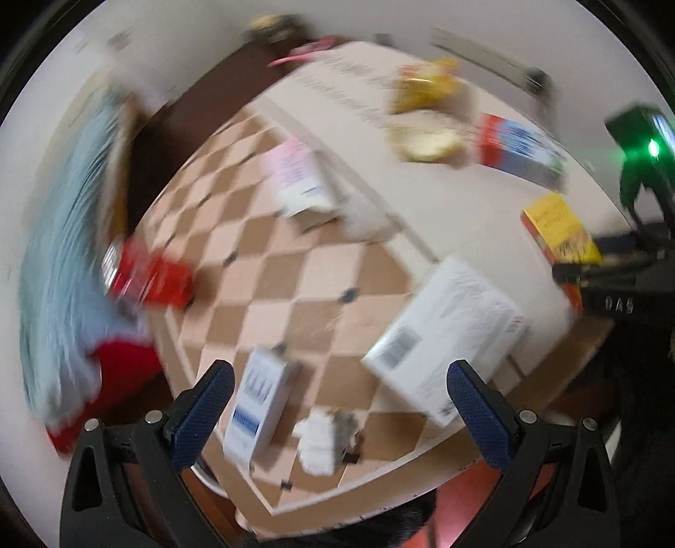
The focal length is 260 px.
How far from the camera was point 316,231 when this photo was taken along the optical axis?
0.272 m

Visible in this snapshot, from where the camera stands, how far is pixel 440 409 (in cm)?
17.9

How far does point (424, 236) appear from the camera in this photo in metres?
0.237

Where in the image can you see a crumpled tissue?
[325, 434]

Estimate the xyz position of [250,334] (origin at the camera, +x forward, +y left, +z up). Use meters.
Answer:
(0.271, 0.099, -0.053)

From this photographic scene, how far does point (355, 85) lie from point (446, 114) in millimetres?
154

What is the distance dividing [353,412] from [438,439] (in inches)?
3.35

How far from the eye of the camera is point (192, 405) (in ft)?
0.250

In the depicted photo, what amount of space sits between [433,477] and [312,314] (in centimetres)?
20.6

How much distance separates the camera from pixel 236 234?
0.306 meters

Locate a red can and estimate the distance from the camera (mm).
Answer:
[147,274], 265 mm

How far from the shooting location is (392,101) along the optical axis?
0.284 meters

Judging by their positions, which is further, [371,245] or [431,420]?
[371,245]

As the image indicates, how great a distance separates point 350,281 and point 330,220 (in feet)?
0.234

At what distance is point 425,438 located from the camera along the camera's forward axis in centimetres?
19.8

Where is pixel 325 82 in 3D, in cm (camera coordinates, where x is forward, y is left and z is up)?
(33.0, 2.4, 33.9)

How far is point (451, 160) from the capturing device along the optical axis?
24.3 cm

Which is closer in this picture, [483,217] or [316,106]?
[483,217]
